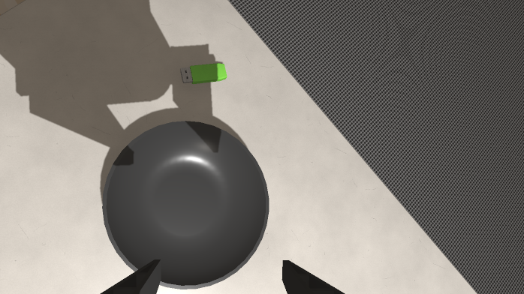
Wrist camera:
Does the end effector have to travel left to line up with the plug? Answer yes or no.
yes
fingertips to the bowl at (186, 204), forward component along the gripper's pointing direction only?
roughly 0.140 m
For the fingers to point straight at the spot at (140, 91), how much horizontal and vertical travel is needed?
left by 0.073 m, then up by 0.107 m
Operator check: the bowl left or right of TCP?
left
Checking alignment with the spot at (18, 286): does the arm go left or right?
left
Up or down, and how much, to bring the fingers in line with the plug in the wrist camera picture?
up by 0.126 m
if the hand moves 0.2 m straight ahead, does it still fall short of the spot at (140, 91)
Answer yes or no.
no
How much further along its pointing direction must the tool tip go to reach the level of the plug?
roughly 0.168 m
